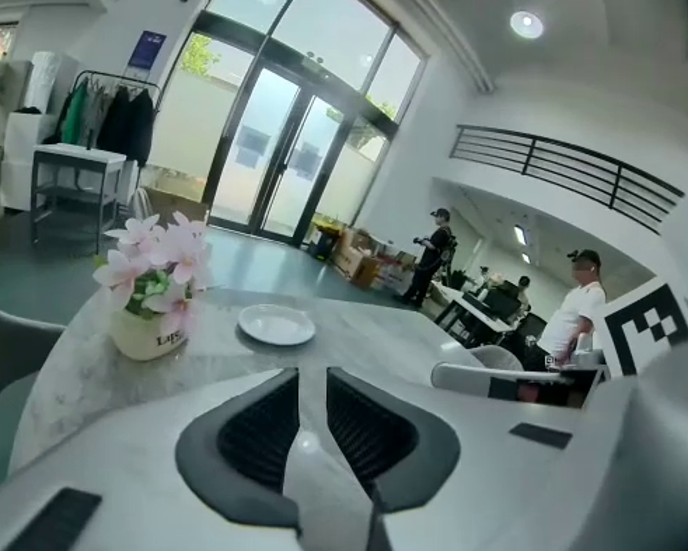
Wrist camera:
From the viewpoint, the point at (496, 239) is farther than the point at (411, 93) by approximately 322 cm.
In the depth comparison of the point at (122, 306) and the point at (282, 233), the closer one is the point at (122, 306).
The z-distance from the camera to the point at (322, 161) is 301 cm.
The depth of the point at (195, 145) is 194 cm.
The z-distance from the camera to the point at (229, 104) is 192 cm.
